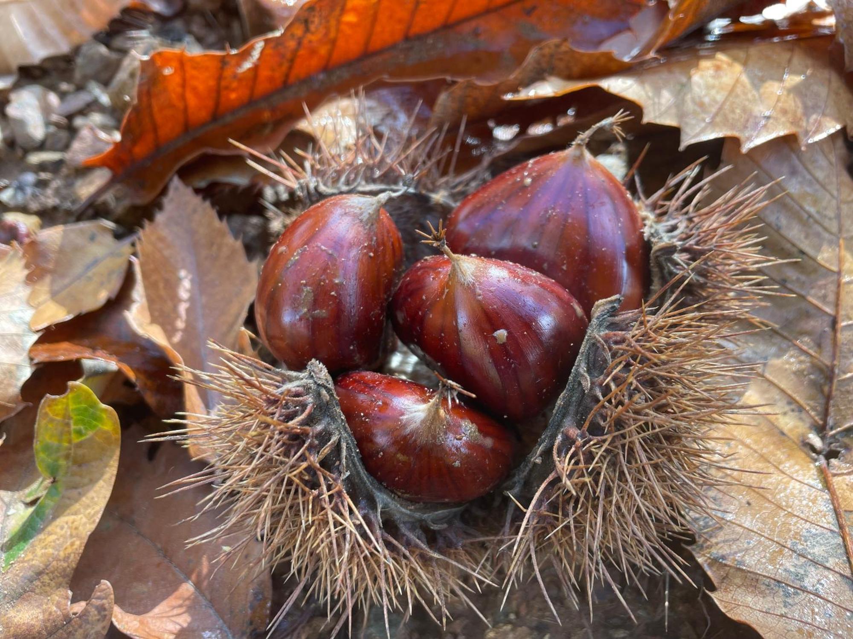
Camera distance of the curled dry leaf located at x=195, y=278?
roughly 21.3 centimetres
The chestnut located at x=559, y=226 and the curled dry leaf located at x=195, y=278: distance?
roughly 7.1 centimetres
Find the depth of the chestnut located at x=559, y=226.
roughly 18.1 centimetres
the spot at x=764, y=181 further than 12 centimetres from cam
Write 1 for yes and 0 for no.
1
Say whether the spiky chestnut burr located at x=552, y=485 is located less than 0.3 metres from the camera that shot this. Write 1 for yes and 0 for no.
1
